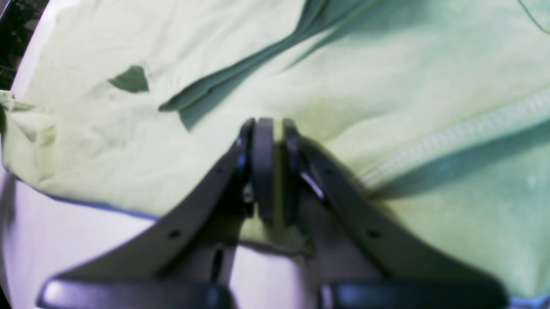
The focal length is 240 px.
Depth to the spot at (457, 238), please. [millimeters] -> 82
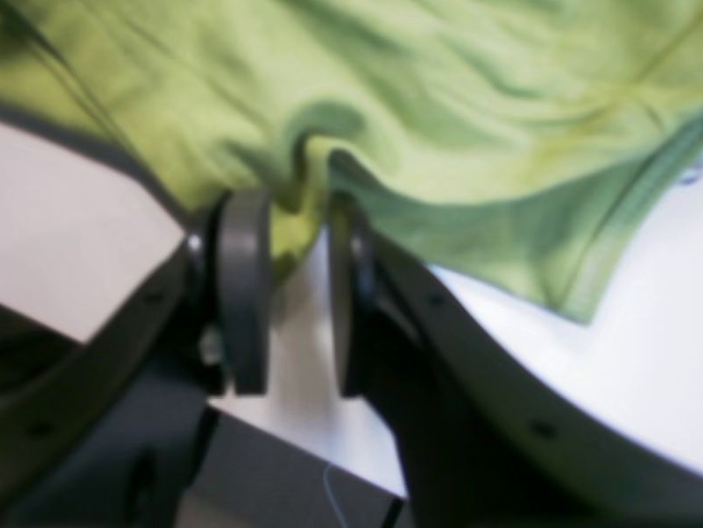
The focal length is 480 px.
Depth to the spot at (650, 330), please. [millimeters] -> 153
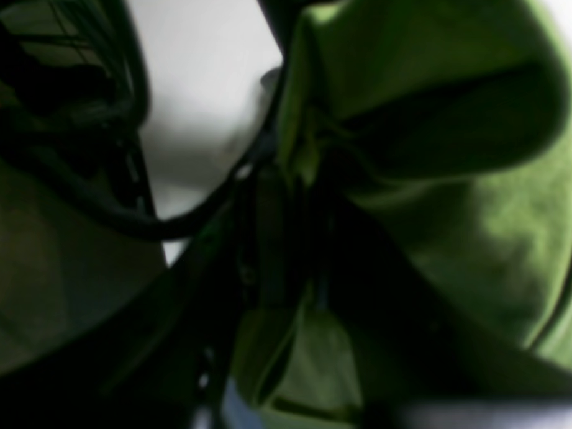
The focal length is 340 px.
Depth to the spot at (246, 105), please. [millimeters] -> 242
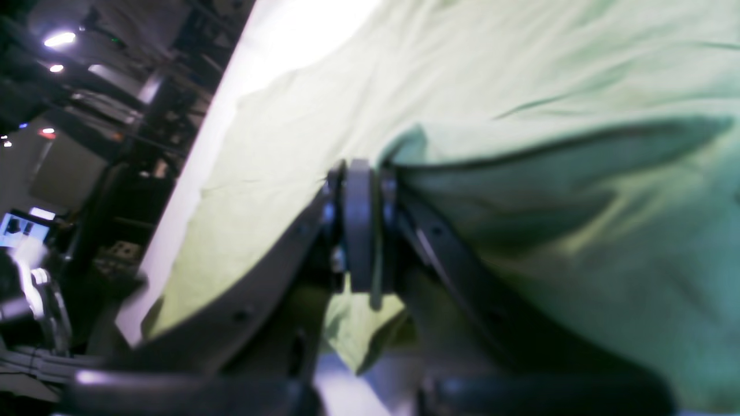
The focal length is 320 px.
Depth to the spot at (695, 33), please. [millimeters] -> 134
